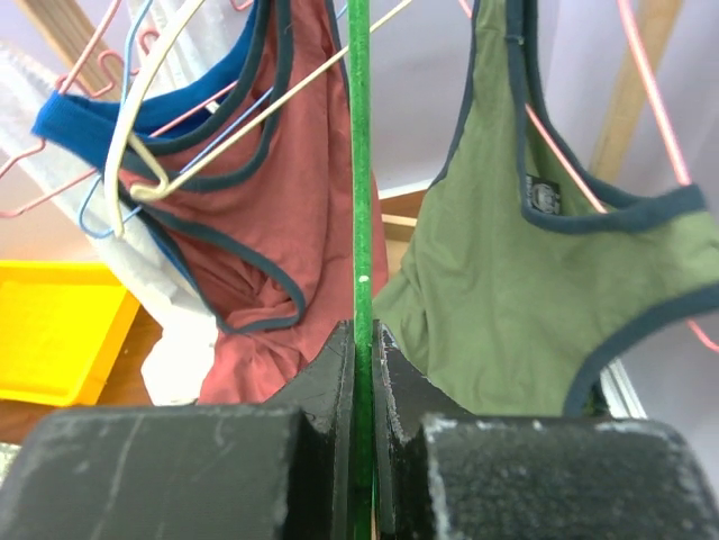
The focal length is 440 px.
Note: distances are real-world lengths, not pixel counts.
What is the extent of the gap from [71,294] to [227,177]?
580 mm

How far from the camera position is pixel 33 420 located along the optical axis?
0.705m

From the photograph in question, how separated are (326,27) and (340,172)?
16.1 cm

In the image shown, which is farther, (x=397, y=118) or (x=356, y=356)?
(x=397, y=118)

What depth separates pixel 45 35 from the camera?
42.3 centimetres

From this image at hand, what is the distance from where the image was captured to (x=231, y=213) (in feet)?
1.589

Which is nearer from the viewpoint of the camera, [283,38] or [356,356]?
[356,356]

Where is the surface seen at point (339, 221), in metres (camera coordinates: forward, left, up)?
(0.576, 0.037, 0.072)

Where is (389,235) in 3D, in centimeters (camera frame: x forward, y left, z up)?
(74.6, -3.5, 6.9)

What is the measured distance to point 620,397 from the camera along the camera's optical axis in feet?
1.892

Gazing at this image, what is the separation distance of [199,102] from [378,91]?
1.040ft

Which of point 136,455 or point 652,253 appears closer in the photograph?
point 136,455

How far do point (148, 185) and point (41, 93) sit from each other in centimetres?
14.7

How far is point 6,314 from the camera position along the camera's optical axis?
834 mm

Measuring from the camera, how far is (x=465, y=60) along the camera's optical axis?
26.00 inches

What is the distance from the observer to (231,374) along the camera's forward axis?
23.59 inches

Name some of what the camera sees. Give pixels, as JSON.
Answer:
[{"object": "hanger", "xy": [360, 135]}]

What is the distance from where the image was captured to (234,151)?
46.6 cm
